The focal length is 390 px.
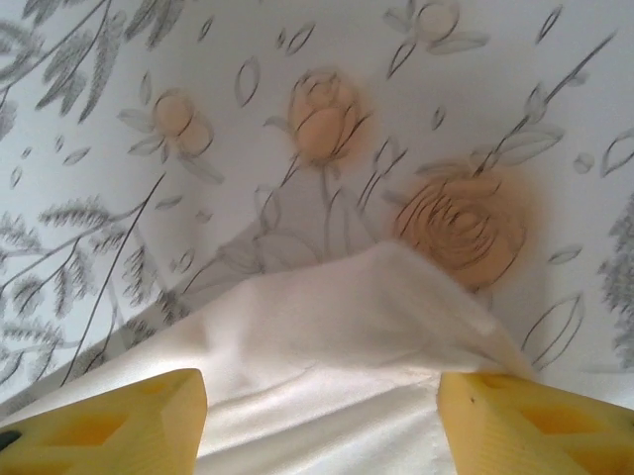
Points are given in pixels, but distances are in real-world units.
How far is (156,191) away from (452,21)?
0.262 ft

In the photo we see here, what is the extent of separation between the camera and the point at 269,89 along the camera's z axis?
8.7 cm

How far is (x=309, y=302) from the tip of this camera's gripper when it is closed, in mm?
20

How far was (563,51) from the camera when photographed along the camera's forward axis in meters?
0.072

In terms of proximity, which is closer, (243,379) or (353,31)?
(353,31)

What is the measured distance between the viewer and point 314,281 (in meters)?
0.095

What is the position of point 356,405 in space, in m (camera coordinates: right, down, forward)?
(0.009, 0.044, 0.100)

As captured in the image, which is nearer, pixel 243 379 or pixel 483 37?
pixel 483 37

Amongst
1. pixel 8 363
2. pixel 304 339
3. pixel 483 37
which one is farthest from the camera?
pixel 8 363

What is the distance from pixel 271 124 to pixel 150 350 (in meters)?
0.075

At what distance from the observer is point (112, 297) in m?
0.114

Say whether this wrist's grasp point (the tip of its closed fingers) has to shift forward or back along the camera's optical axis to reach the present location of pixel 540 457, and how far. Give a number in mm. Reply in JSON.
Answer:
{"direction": "back", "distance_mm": 38}

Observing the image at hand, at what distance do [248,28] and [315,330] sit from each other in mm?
72

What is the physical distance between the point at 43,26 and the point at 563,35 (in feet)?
0.396

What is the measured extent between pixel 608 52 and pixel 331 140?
5.4 centimetres

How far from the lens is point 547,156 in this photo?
7.7cm

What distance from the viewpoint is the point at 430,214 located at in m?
0.085

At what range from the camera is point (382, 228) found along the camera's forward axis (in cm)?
8.9

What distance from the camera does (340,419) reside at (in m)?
0.102

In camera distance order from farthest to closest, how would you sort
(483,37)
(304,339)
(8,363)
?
1. (8,363)
2. (304,339)
3. (483,37)

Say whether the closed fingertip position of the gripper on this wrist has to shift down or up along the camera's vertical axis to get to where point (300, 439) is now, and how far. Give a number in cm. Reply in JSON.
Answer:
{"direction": "down", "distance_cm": 2.0}

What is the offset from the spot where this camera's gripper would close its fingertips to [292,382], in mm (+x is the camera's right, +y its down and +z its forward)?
(-8, 2, 7)

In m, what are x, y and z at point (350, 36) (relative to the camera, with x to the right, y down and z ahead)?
(0.006, -0.042, 0.081)

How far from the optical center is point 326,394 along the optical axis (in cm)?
10.0

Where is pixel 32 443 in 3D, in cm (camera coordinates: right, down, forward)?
(-4.5, 3.3, 6.0)

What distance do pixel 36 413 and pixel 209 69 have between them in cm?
13.1

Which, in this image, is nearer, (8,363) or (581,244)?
(581,244)
